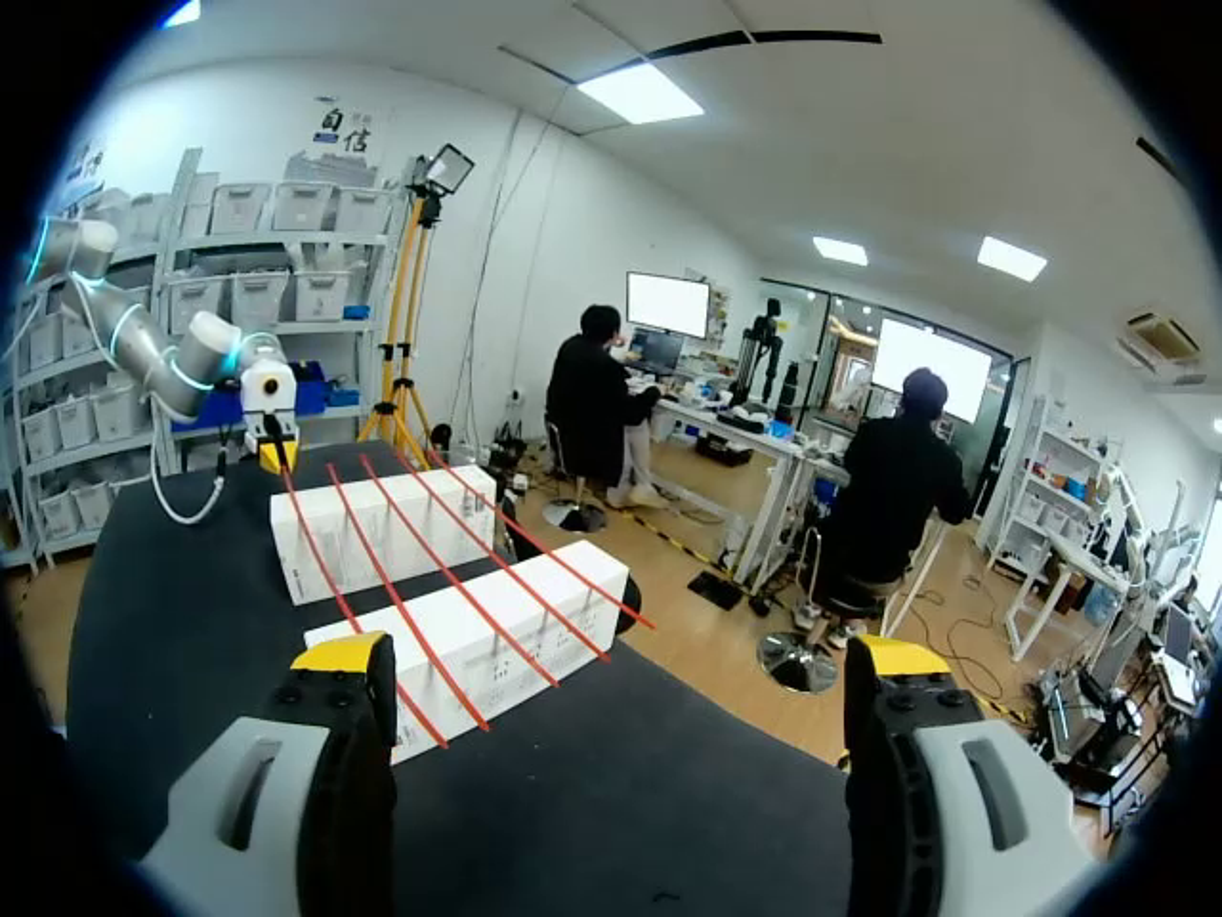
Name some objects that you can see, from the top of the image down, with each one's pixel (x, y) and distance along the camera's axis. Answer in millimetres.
white storage bin: [359, 211]; 1286 mm
white storage bin: [319, 295]; 1269 mm
computer monitor: [680, 306]; 2320 mm
white box: [398, 551]; 403 mm
white box: [489, 671]; 261 mm

